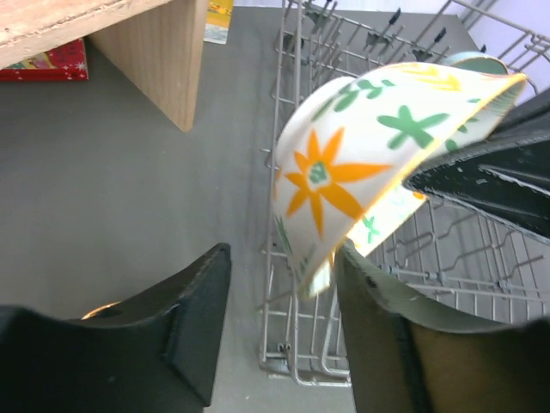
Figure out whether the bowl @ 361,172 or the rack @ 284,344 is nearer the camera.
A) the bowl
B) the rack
A)
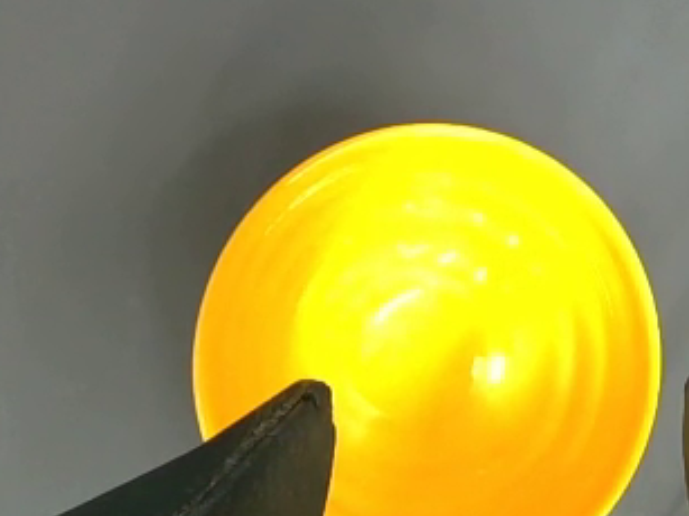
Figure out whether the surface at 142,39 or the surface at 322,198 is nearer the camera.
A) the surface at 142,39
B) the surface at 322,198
B)
